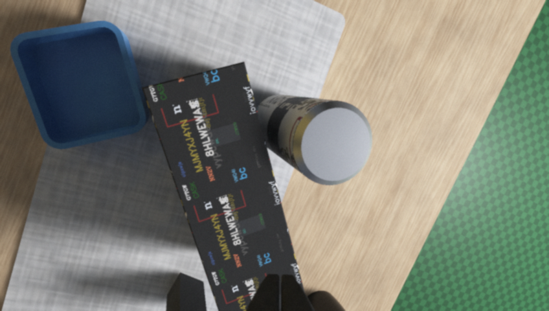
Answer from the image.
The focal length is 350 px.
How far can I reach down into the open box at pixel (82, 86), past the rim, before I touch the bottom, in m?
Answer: around 0.027 meters
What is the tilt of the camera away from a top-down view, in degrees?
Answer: around 19 deg
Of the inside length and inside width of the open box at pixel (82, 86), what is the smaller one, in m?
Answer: around 0.068 meters
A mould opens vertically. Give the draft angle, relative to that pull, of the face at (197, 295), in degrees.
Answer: around 0 deg
